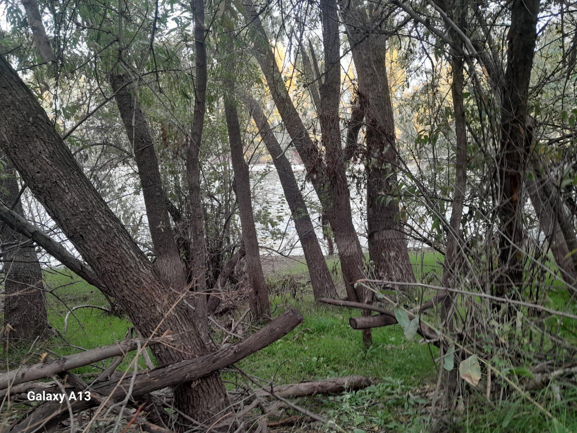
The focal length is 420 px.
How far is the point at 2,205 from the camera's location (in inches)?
156

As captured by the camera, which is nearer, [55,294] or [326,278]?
[55,294]

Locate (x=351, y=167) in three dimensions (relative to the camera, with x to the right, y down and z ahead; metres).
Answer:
(0.89, -0.70, 6.00)

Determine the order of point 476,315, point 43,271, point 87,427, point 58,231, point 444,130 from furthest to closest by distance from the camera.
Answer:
point 43,271, point 58,231, point 444,130, point 476,315, point 87,427

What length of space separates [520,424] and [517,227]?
1.36m

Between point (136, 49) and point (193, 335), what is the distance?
3.63 m

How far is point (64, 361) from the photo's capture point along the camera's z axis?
288 cm

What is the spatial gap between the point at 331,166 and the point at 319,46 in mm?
2365

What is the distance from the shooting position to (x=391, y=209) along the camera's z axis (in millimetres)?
5734

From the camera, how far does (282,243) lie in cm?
947

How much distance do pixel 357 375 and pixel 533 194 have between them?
7.65 ft

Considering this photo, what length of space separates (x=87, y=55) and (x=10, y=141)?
9.07 ft

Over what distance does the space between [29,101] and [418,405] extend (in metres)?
3.84

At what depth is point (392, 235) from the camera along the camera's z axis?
5.84 meters

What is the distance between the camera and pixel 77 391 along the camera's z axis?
2945 mm

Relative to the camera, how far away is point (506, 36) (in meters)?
4.34

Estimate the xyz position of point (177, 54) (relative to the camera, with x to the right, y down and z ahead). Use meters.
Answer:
(-1.79, -2.60, 6.80)

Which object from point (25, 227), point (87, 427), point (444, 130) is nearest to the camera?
point (87, 427)

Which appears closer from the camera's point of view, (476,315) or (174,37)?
(476,315)

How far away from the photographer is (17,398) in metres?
3.02

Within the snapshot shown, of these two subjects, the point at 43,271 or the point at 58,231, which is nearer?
the point at 58,231

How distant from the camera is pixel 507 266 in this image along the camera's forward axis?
3084 millimetres

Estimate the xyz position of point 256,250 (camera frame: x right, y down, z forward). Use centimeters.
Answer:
(-54, 58, 728)
